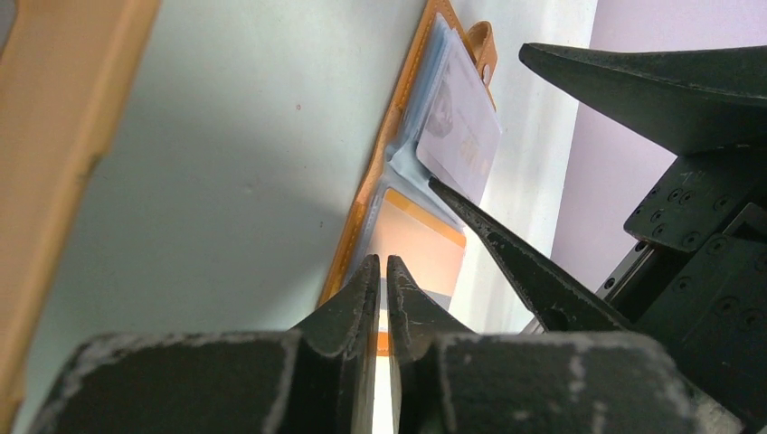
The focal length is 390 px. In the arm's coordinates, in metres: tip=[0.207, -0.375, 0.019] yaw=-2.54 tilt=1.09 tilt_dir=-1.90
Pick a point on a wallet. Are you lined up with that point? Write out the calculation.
Wallet: pixel (387, 205)
Where the gripper would land if lowered vertically: (381, 264)
Gap right in the image ~ 0.016 m
Gap up in the image ~ 0.018 m
Image right, in the arm's axes = (cos(yaw), sin(yaw)) = (cos(-2.54), sin(-2.54)) = (-0.824, -0.566)
Image up, in the arm's axes = (-sin(yaw), cos(yaw)) = (0.566, -0.824)
Move = gap right * image right + gap up * image up = 0.016 * (-0.824, -0.566) + 0.018 * (0.566, -0.824) = (-0.003, -0.024) m
Goal = tip + move = (0.207, -0.375) + (-0.003, -0.024) = (0.204, -0.399) m
Length of the move = sqrt((-0.003)**2 + (-0.024)**2) = 0.024 m
Lined up (within 0.02 m)? 0.024 >= 0.02, so no
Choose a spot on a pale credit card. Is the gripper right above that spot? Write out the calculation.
Pale credit card: pixel (459, 140)
Where the gripper would land if lowered vertically: (381, 264)
Gap right in the image ~ 0.067 m
Gap up in the image ~ 0.040 m
Image right, in the arm's axes = (cos(yaw), sin(yaw)) = (cos(-2.54), sin(-2.54)) = (-0.824, -0.566)
Image up, in the arm's axes = (-sin(yaw), cos(yaw)) = (0.566, -0.824)
Move = gap right * image right + gap up * image up = 0.067 * (-0.824, -0.566) + 0.040 * (0.566, -0.824) = (-0.033, -0.071) m
Goal = tip + move = (0.207, -0.375) + (-0.033, -0.071) = (0.174, -0.446) m
Length of the move = sqrt((-0.033)**2 + (-0.071)**2) = 0.078 m
Lined up (within 0.02 m)? 0.078 >= 0.02, so no
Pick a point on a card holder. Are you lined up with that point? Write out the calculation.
Card holder: pixel (478, 38)
Where the gripper would land if lowered vertically: (381, 264)
Gap right in the image ~ 0.102 m
Gap up in the image ~ 0.089 m
Image right, in the arm's axes = (cos(yaw), sin(yaw)) = (cos(-2.54), sin(-2.54)) = (-0.824, -0.566)
Image up, in the arm's axes = (-sin(yaw), cos(yaw)) = (0.566, -0.824)
Move = gap right * image right + gap up * image up = 0.102 * (-0.824, -0.566) + 0.089 * (0.566, -0.824) = (-0.034, -0.131) m
Goal = tip + move = (0.207, -0.375) + (-0.034, -0.131) = (0.173, -0.506) m
Length of the move = sqrt((-0.034)**2 + (-0.131)**2) = 0.135 m
Lined up (within 0.02 m)? 0.135 >= 0.02, so no
